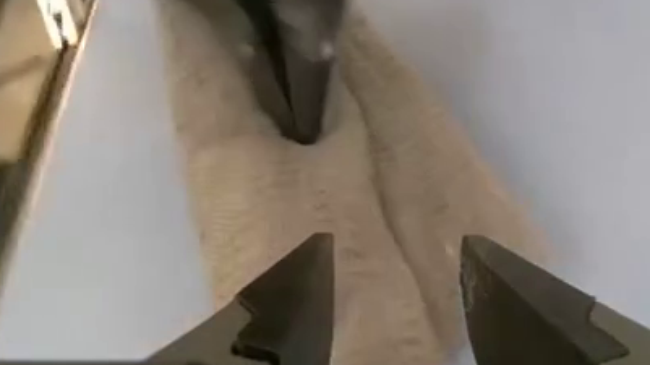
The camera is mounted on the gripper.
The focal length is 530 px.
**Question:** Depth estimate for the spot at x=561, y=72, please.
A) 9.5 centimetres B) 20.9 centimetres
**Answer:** B) 20.9 centimetres

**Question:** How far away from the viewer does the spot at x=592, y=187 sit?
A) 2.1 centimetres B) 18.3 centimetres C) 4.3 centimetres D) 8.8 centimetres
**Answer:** B) 18.3 centimetres

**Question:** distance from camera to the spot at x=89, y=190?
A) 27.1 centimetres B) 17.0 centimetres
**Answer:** A) 27.1 centimetres

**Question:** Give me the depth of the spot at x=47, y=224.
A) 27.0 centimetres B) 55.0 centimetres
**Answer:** A) 27.0 centimetres

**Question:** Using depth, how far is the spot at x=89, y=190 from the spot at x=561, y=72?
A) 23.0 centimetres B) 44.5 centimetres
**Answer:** A) 23.0 centimetres

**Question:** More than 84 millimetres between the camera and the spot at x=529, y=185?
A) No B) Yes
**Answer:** B) Yes

